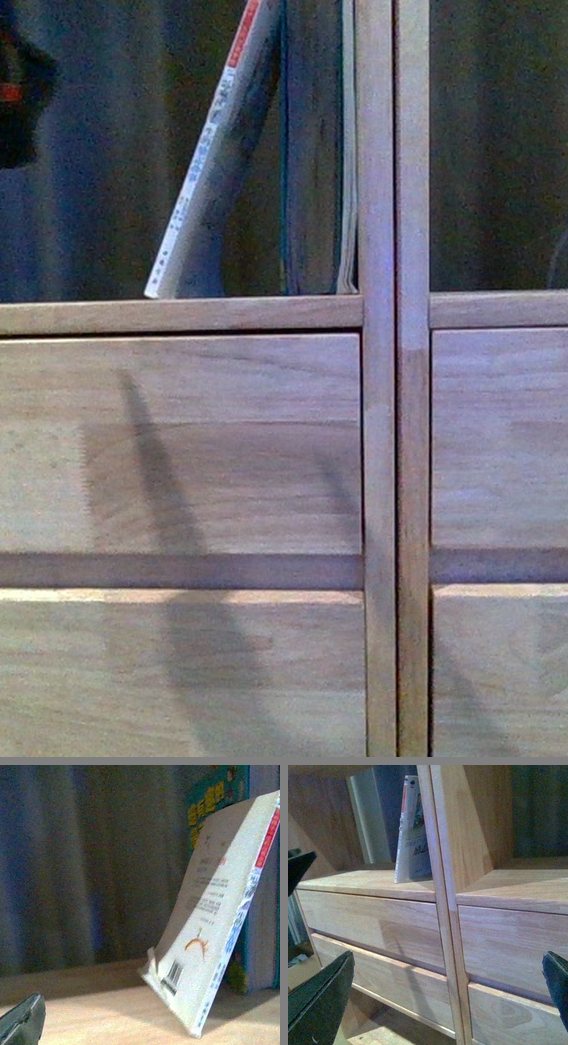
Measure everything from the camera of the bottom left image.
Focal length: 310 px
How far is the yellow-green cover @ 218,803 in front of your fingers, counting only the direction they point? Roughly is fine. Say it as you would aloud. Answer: two hundred ninety-seven millimetres
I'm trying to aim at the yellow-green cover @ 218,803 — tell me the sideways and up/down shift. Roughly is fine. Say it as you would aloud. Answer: seventy-nine millimetres to the right, then thirty millimetres up
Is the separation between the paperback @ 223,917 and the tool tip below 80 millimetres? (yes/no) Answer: no
